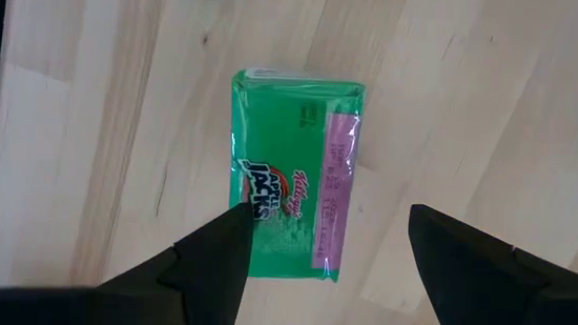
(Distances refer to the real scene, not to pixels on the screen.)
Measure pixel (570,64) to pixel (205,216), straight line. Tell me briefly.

Somewhere around 26 cm.

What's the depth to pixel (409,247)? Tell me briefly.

25 cm or so.

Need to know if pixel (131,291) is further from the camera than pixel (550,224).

No

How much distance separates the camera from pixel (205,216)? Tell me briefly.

Its depth is about 25 cm.

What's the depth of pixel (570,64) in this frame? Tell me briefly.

It's 21 cm away.

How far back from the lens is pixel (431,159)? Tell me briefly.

That's 23 cm.

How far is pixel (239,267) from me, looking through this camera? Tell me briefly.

Roughly 9 cm from the viewpoint.

